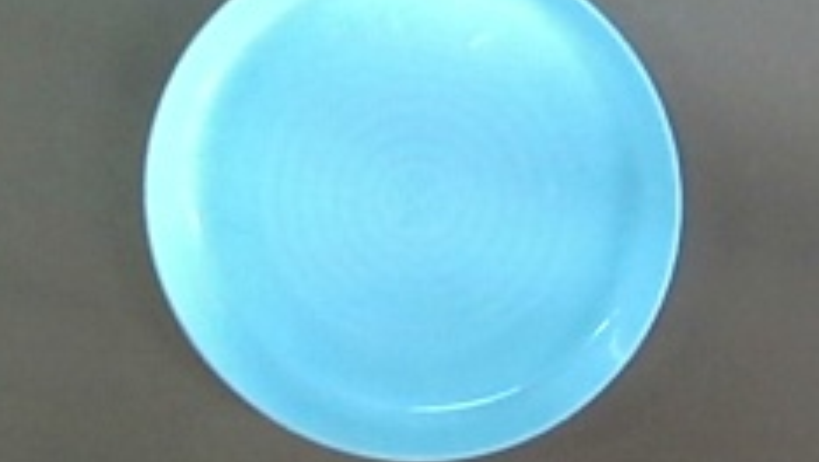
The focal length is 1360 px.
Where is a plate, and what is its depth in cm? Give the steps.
Location: (414, 183)
Endpoints: (145, 197), (680, 197)
Size in pixels = 680 - 145 = 535 px
Actual size ≈ 18.5 cm
Depth = focal length * actual size / size in pixels = 1360 * 18.5 / 535 = 47.0 cm
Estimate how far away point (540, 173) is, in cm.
47.8
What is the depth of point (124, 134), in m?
0.476
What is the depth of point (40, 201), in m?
0.481
